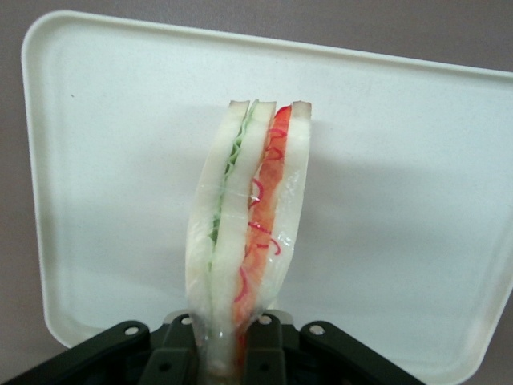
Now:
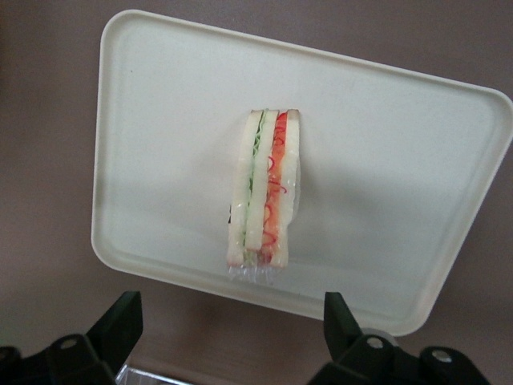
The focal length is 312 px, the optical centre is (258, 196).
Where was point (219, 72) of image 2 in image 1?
[192, 87]
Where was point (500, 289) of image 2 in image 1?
out of view
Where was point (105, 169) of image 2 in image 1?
[53, 227]
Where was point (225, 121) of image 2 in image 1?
[207, 150]
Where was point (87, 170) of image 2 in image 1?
[30, 230]
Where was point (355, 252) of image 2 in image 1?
[386, 293]
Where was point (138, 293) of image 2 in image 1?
on the gripper
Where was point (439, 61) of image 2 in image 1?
[477, 47]
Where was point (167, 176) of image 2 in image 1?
[137, 228]
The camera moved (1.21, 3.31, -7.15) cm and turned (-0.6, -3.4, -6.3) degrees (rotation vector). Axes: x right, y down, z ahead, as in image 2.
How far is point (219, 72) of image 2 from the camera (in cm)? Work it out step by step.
Match in image 1: (192, 87)
Lens distortion: small
Without the rotation = (192, 87) rotated by (0.6, 3.4, 6.3) degrees = (223, 79)
Parallax in y = 79 - 72 = 7 px, too small to triangulate
Estimated depth ~ 28.9 cm
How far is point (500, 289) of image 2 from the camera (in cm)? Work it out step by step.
Match in image 1: out of view, so can't triangulate
Estimated depth ~ 32.6 cm
